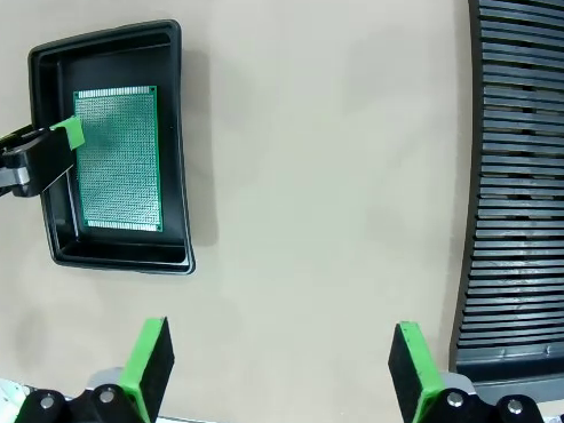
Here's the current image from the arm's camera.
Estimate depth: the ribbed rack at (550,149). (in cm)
25.6 cm

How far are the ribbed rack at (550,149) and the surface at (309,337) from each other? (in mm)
251 mm

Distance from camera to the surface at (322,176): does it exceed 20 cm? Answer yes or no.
yes

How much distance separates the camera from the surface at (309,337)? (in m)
0.345 m

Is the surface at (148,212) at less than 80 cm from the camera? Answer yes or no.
yes

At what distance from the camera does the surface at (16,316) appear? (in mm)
389 mm

